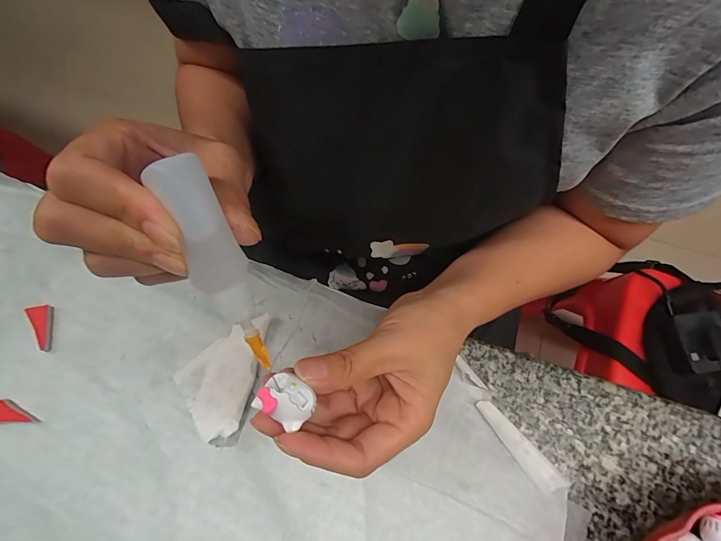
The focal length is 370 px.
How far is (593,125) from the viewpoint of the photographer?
0.621 feet

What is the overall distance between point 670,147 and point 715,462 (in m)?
0.212

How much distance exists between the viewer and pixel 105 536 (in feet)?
0.734

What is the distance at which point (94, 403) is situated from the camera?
0.249 meters

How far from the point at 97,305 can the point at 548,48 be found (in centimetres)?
32.3

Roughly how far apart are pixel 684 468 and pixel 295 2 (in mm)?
374

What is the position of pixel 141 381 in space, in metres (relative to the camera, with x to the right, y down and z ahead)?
(-0.152, 0.077, 0.253)

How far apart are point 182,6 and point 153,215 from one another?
0.223m

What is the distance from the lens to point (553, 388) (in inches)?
10.23

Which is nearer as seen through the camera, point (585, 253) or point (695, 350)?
point (585, 253)

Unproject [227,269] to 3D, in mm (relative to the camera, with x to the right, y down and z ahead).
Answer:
(-50, 0, 138)

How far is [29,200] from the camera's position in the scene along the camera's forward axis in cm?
30.7

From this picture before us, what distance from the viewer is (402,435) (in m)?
0.172

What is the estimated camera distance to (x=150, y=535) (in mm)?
223

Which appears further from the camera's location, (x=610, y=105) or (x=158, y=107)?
(x=158, y=107)

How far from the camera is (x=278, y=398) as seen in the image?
161 mm

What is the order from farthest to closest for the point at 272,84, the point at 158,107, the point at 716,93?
the point at 158,107 → the point at 272,84 → the point at 716,93

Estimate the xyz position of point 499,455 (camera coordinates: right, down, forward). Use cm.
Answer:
(9.1, 12.1, 24.1)

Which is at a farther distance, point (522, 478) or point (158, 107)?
point (158, 107)

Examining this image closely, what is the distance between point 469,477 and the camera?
0.765ft

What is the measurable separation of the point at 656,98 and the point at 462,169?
9.4cm

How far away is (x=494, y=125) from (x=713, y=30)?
89 mm

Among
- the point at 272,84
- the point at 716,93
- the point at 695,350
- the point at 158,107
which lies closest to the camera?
the point at 716,93
